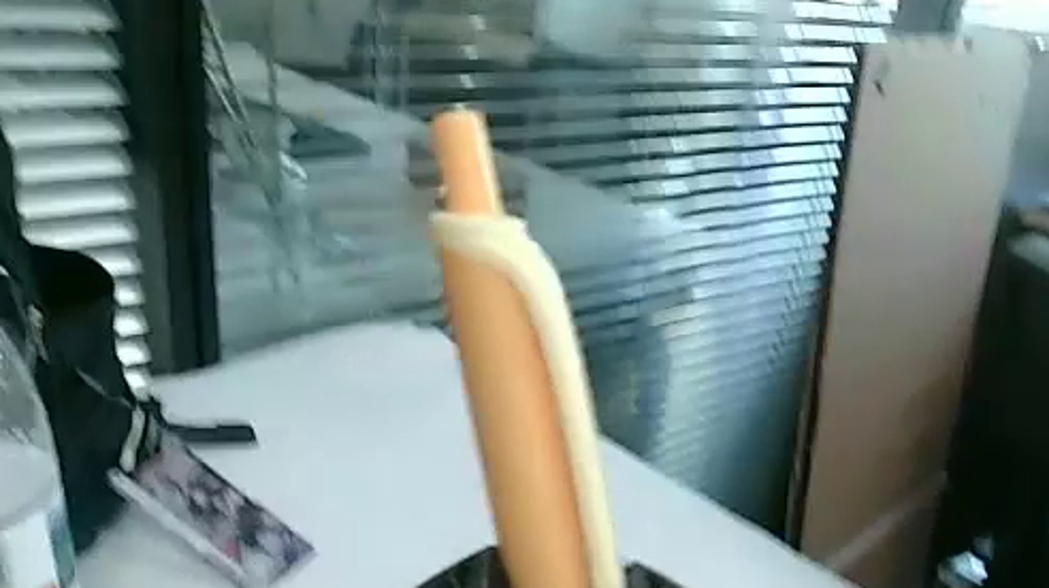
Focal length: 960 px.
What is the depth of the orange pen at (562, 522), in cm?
13.0
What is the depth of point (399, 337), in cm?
75.1
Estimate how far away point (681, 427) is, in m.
1.163
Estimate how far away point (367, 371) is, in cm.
69.5
